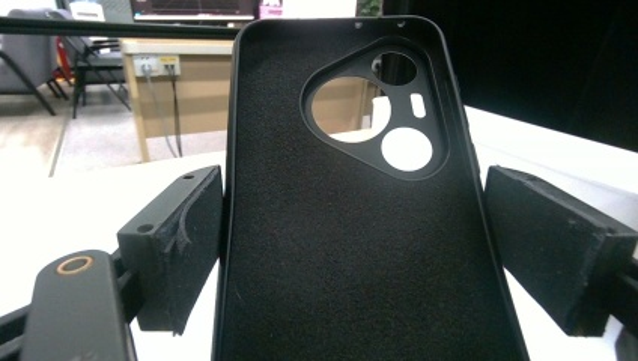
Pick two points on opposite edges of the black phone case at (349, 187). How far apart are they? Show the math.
Actual size ~ 7.5 cm
Endpoints: (225, 187), (480, 188)
Apparent size = sqrt((480 - 225)**2 + (188 - 187)**2) = 255 px
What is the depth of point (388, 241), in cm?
9.1
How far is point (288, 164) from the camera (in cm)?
9.9
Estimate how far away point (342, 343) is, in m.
0.082
